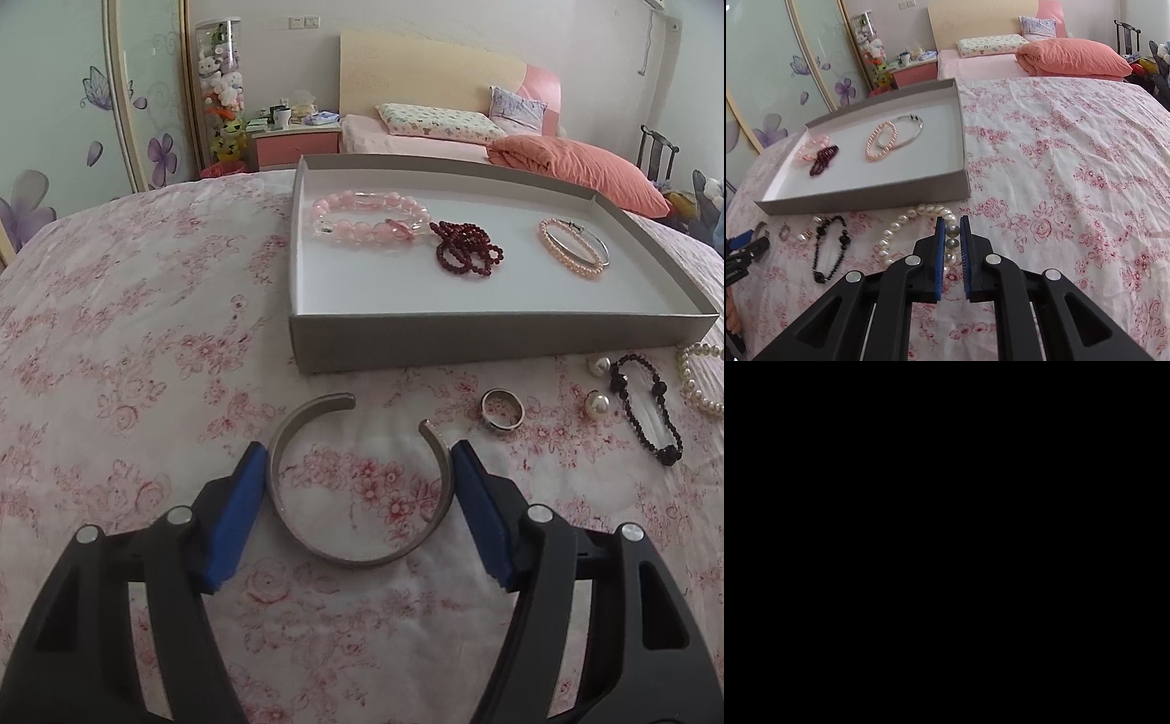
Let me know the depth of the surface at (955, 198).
approximately 15.9 centimetres
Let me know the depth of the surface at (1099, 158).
approximately 15.7 centimetres
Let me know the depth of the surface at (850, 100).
approximately 160.4 centimetres
